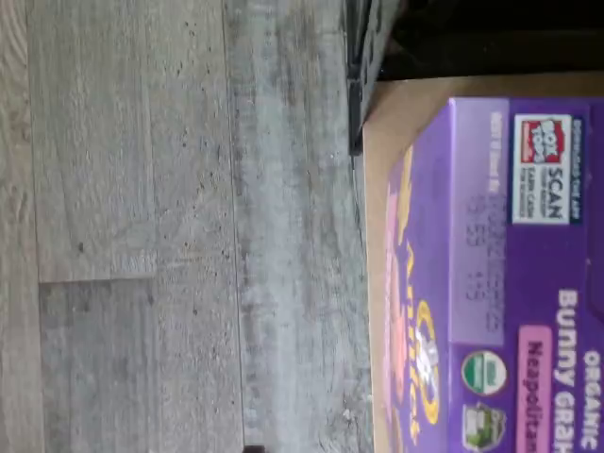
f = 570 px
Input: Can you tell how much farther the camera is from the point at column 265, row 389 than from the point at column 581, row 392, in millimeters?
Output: 276 millimetres
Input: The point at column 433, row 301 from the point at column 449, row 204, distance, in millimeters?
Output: 30 millimetres
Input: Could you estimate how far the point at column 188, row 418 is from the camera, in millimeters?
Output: 405 millimetres
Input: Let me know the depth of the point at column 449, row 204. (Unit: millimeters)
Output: 135 millimetres
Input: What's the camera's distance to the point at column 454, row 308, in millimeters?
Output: 133 millimetres
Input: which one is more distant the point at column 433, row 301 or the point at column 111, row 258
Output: the point at column 111, row 258
